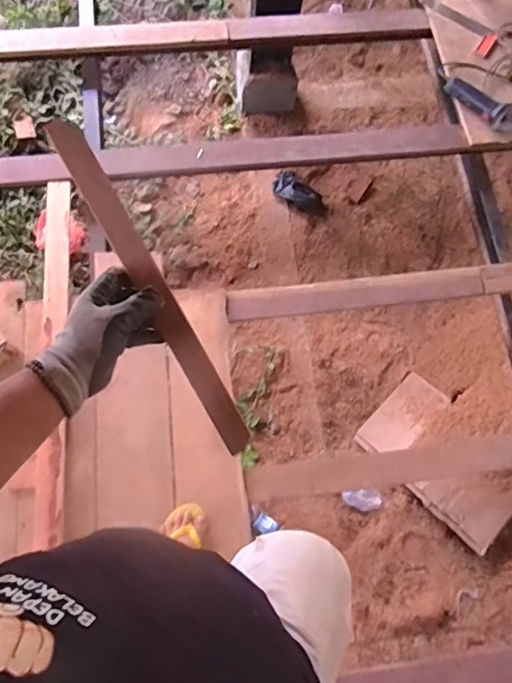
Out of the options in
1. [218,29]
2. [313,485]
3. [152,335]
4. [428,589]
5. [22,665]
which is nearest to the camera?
[22,665]

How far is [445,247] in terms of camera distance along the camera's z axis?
8.253 feet

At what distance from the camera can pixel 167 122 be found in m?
2.693

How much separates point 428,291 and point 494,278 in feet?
0.653

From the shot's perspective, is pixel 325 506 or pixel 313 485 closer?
pixel 313 485

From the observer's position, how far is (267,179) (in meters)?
2.521

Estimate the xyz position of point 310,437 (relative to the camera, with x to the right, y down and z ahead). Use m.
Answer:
(0.235, 0.413, 2.219)

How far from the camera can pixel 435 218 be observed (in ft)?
8.347

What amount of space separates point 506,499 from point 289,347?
1.089 metres

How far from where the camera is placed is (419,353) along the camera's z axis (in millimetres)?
2379

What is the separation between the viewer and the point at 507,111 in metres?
1.606

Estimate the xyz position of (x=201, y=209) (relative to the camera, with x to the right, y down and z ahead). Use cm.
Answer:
(-27.1, -66.1, 253.5)

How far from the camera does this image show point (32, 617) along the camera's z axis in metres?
0.206

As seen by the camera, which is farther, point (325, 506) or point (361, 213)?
point (361, 213)

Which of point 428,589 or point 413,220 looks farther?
point 413,220

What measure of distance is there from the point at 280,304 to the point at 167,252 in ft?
3.790

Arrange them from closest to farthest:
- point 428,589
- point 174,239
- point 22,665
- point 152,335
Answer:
point 22,665
point 152,335
point 428,589
point 174,239

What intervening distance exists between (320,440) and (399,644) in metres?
0.848

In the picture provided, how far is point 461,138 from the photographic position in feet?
5.514

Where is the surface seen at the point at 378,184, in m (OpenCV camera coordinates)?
(0.621, -0.799, 2.617)

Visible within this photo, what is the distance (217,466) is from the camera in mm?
1303

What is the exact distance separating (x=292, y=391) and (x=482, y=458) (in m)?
0.962

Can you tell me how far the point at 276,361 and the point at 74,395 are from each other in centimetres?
182.0
